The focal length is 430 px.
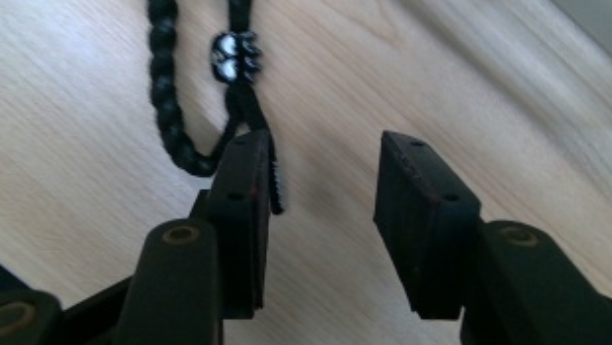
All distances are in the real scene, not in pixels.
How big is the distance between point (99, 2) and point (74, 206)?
0.062 metres

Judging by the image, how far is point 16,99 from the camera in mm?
124

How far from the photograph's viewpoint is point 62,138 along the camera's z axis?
12.7cm

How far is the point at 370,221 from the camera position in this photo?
13.2cm

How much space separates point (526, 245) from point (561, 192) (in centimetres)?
7.5

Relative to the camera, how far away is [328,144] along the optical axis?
127 mm

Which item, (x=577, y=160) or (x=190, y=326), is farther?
(x=577, y=160)

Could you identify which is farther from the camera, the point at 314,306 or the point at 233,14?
the point at 314,306

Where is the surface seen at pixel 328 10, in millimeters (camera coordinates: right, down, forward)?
(6, -46, 119)

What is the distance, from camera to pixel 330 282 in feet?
0.448

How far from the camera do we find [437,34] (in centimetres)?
12.0

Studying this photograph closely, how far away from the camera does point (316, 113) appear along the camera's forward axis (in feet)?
0.410

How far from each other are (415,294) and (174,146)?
0.078 metres

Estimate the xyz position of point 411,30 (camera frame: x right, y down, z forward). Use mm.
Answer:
(30, -40, 120)

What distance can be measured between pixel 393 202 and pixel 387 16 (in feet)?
0.187

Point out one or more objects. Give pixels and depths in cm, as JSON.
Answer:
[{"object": "single silvery knobbed bead", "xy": [231, 54], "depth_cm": 11.4}]

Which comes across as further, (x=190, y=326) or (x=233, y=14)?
(x=233, y=14)

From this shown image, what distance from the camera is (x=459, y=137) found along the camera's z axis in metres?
0.127
